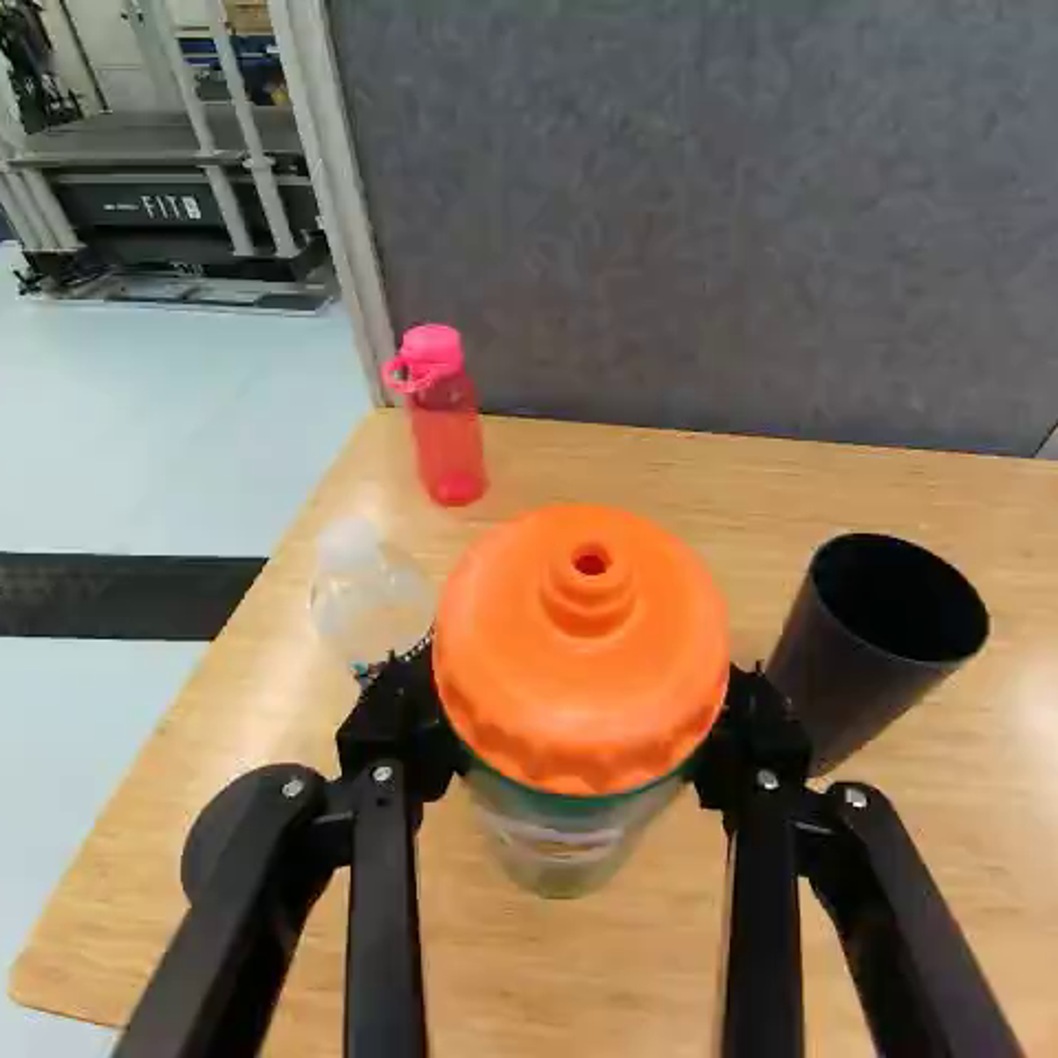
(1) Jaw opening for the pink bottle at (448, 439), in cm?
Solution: around 6.2 centimeters
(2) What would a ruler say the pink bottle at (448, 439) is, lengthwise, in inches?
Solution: around 6.9 inches
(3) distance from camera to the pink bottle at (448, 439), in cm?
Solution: around 49.5 centimeters
